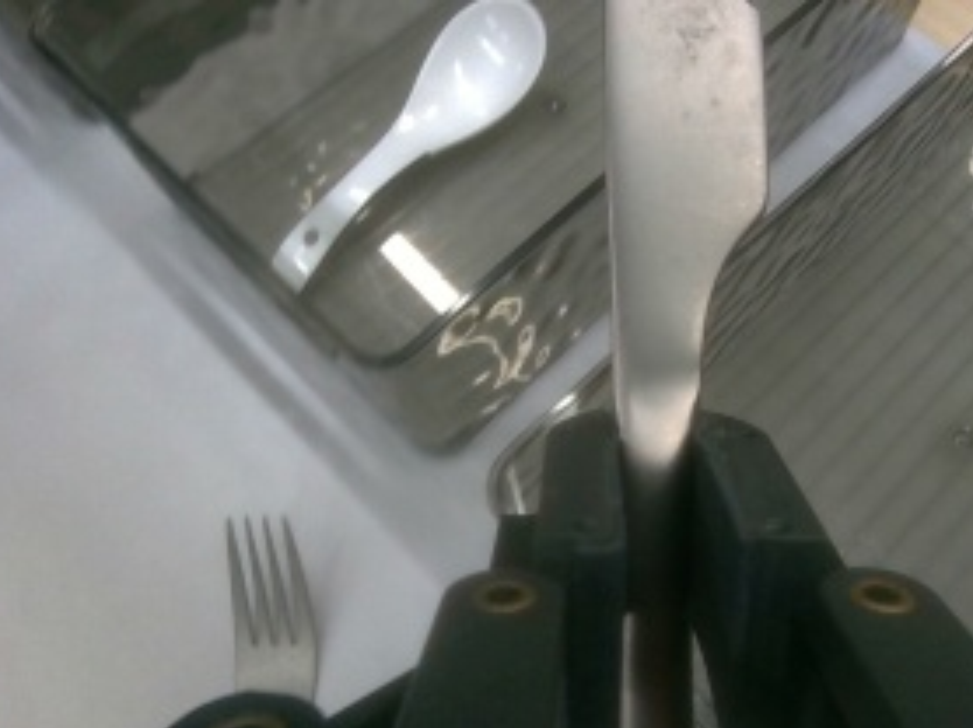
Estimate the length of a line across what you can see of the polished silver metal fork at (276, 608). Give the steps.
Actual size ≈ 2.2 cm
Edge pixels: (235, 611), (308, 606)
Apparent size = √((308 − 235)² + (611 − 606)²) = 73 px
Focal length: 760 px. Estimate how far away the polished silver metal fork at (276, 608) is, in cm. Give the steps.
Depth = focal length × actual size / apparent size = 760 × 2.2 / 73 = 22.9 cm
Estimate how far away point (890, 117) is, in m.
0.20
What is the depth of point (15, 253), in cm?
27.2
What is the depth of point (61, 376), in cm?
25.5
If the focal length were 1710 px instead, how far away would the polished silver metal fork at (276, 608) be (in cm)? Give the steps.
Depth = focal length × actual size / apparent size = 1710 × 2.2 / 73 = 51.5 cm
